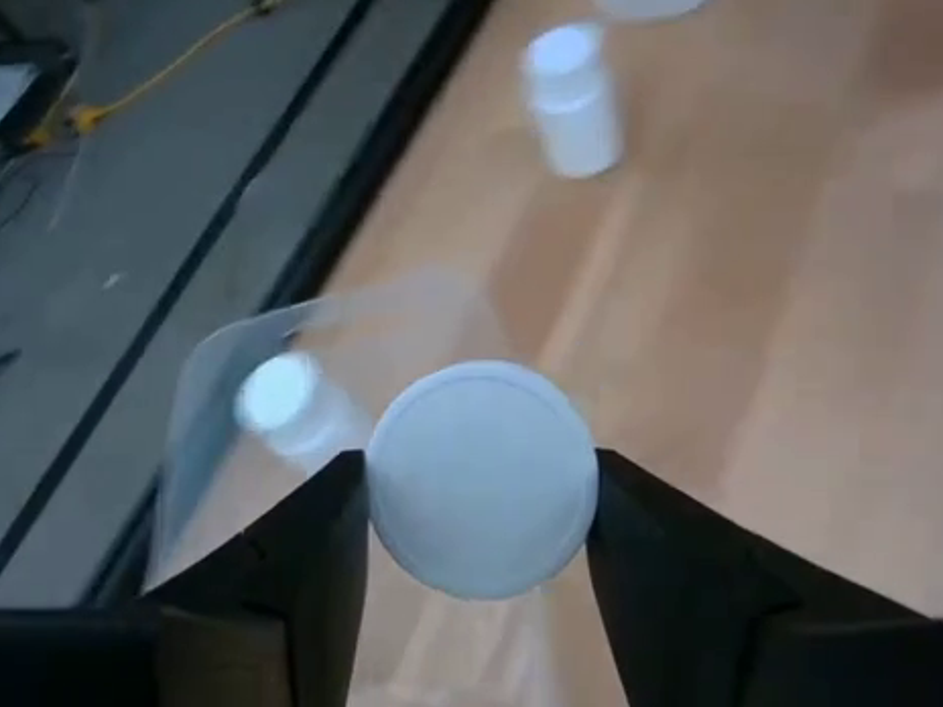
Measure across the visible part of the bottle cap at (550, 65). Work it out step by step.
Actual size ≈ 3.7 cm
Endpoints: (522, 68), (601, 60)
Apparent size = √((601 - 522)² + (68 - 60)²) = 79 px
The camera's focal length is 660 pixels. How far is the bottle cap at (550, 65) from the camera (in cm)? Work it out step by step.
Depth = focal length · actual size / apparent size = 660 · 3.7 / 79 = 30.9 cm
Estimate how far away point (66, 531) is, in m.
1.470
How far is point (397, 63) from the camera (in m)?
1.830
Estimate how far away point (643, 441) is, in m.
0.276
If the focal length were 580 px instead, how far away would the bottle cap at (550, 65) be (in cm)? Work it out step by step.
Depth = focal length · actual size / apparent size = 580 · 3.7 / 79 = 27.2 cm
